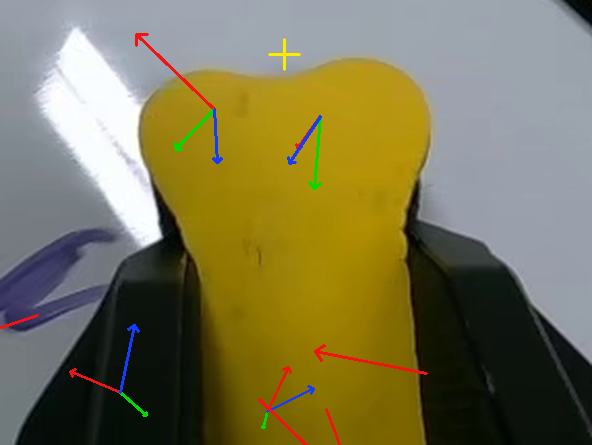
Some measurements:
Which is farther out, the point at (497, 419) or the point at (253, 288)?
point at (253, 288)
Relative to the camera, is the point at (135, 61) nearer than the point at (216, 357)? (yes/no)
no
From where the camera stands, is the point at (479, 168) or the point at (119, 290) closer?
point at (119, 290)
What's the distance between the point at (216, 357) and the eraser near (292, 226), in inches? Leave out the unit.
0.7
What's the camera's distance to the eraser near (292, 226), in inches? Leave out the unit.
3.8
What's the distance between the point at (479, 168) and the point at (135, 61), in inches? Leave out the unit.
2.1
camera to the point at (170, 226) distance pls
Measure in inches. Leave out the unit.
4.0
